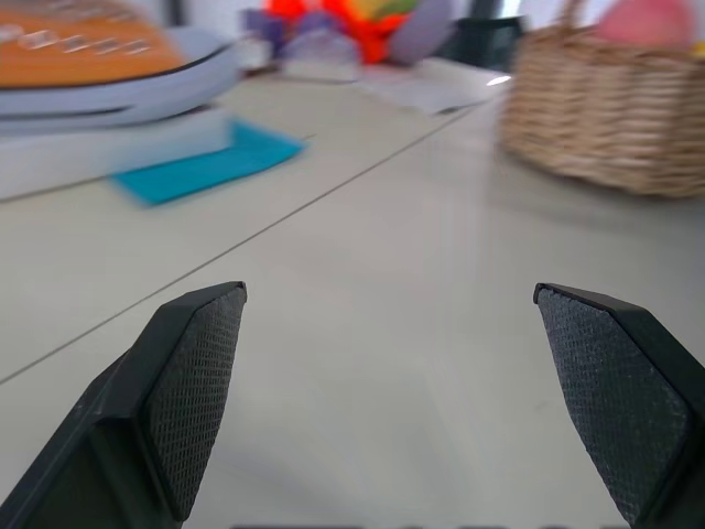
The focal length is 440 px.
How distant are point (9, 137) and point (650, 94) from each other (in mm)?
420

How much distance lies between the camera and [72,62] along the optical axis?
274 millimetres

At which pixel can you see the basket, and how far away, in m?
(584,122), 0.328 m

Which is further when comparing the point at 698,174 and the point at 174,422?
the point at 698,174

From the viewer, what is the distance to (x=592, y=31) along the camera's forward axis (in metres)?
0.326

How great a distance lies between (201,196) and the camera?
0.961ft

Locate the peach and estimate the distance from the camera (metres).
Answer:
(650,20), 0.299 metres

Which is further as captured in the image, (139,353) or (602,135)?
(602,135)

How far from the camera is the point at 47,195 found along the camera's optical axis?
0.280m

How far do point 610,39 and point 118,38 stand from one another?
1.148ft

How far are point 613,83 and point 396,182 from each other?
169mm

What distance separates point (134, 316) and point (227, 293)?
0.131 m

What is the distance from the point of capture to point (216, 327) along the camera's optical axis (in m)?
0.084

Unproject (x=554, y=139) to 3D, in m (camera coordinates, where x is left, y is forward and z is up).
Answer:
(-0.163, 0.349, 0.105)

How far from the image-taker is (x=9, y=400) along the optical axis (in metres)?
0.159

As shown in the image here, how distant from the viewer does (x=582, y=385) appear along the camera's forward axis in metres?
0.084

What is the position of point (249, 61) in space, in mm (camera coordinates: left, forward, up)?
(122, 510, 246)

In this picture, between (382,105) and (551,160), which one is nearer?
(551,160)

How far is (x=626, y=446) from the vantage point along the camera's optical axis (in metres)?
0.070
